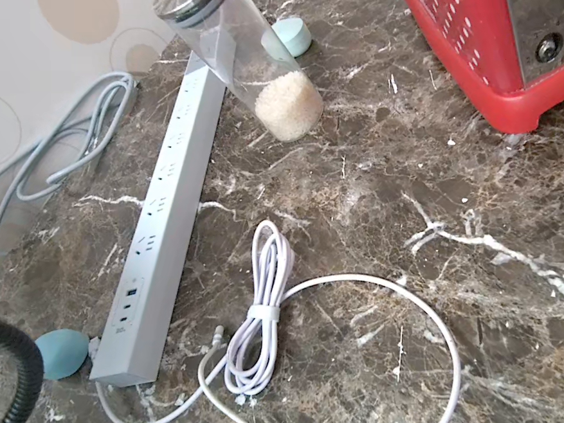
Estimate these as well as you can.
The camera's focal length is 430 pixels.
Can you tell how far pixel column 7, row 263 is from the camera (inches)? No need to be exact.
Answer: 28 in
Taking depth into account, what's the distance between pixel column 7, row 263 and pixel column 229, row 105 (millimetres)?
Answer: 370 mm
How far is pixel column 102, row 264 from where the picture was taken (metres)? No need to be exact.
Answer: 0.56 m
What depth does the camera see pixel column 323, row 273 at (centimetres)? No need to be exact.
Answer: 36 cm
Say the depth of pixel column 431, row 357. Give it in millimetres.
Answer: 267 mm
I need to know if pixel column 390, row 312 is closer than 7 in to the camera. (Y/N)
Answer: N
